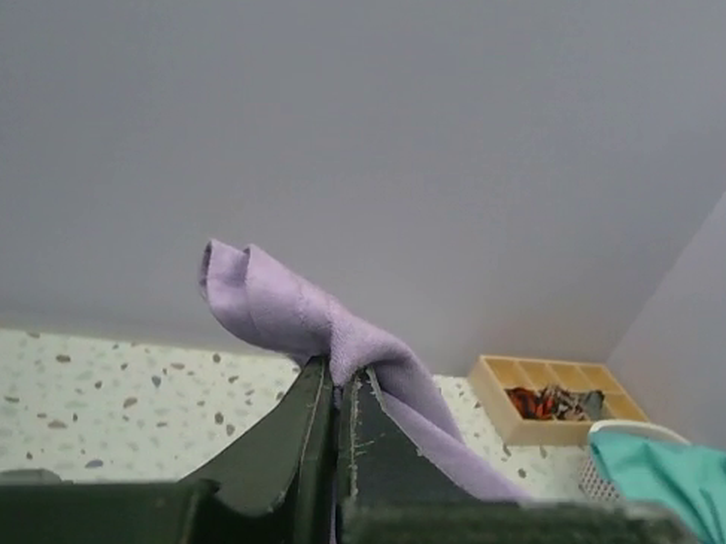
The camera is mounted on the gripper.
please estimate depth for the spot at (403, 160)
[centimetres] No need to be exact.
82

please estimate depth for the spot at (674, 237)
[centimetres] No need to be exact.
103

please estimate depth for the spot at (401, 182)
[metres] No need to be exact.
0.84

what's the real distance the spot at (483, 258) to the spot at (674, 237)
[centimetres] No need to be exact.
38

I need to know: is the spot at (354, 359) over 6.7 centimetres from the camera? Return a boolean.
true

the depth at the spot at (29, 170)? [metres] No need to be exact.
0.71

